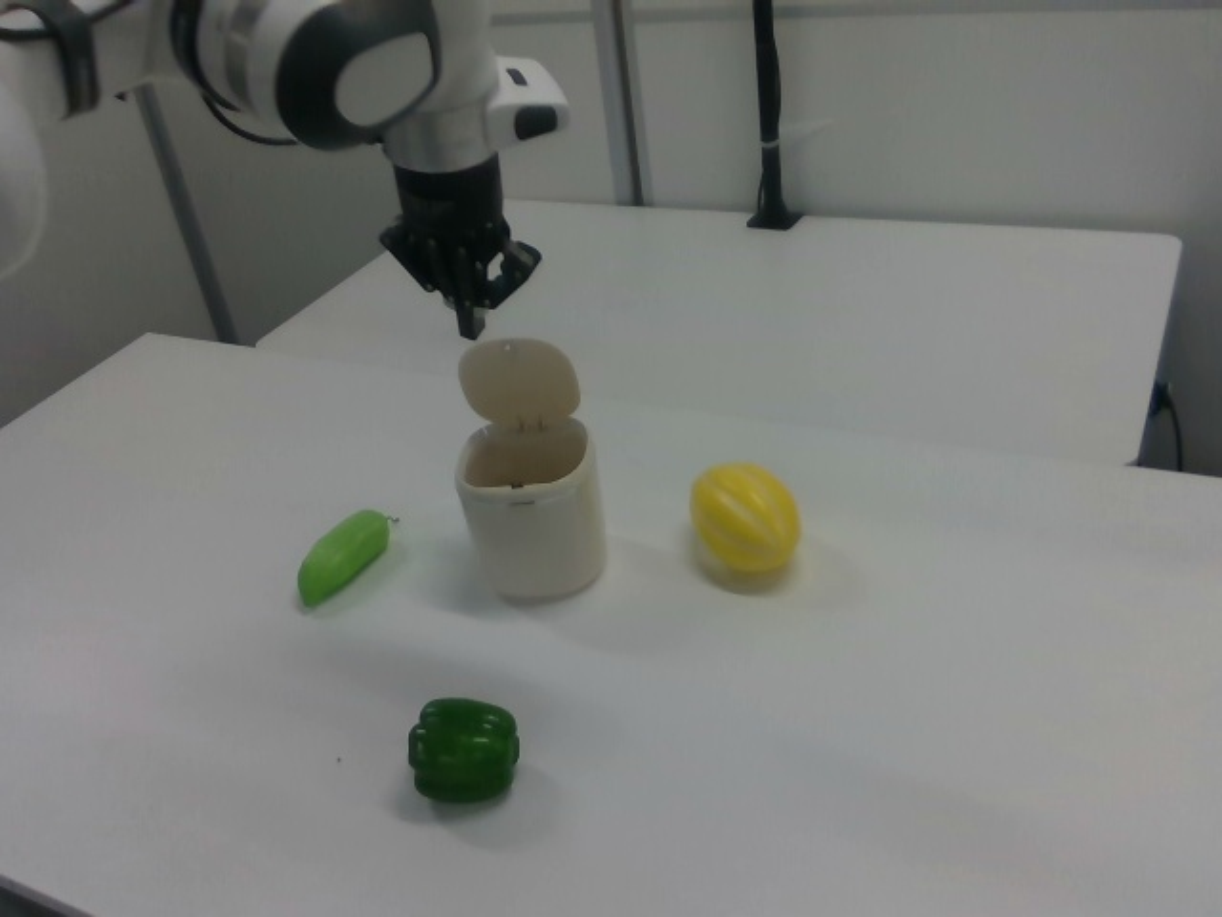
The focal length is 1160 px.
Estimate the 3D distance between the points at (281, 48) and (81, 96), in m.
0.125
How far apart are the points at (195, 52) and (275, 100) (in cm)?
7.3
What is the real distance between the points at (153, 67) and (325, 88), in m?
0.129
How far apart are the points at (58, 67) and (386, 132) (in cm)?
20.2
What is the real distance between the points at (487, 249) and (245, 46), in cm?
24.5
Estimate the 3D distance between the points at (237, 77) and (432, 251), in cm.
22.6
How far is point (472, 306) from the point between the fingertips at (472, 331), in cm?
4.4
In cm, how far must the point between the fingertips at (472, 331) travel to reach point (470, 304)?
4.5
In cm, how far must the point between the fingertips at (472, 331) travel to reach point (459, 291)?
4.6
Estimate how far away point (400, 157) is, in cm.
77.6
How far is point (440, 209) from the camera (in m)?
0.806
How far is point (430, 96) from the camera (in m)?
0.734
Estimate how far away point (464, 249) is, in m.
0.849
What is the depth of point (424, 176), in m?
0.795
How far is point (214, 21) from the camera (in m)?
0.661
